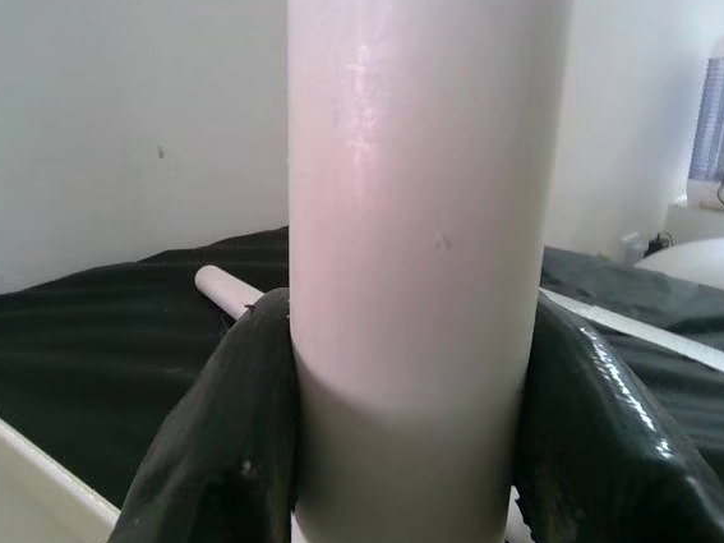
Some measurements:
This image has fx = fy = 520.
The range from the camera to the spot at (493,265) is 6.3 cm.
In camera coordinates, the spot at (535,535) has a depth of 6.9 cm.
The camera depth at the spot at (309,235) is 6.7 cm.
From the spot at (493,265) to the spot at (507,326) it is 0.9 cm.
Relative to the camera, the spot at (474,345) sits at a depth of 6.4 cm.
